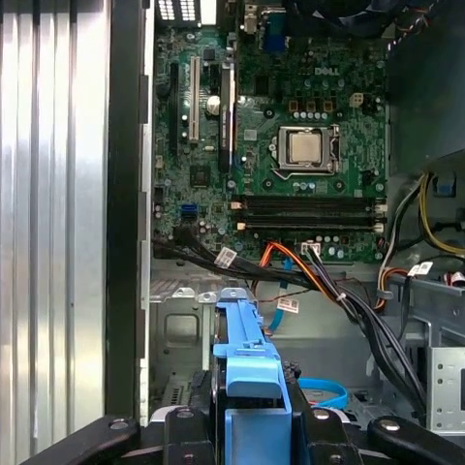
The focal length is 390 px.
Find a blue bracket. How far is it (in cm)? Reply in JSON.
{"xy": [257, 433], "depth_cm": 11.6}
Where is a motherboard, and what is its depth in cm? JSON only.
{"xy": [270, 120], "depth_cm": 40.2}
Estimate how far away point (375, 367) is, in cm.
36.1
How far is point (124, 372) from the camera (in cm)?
24.1
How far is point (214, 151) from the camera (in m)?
0.400
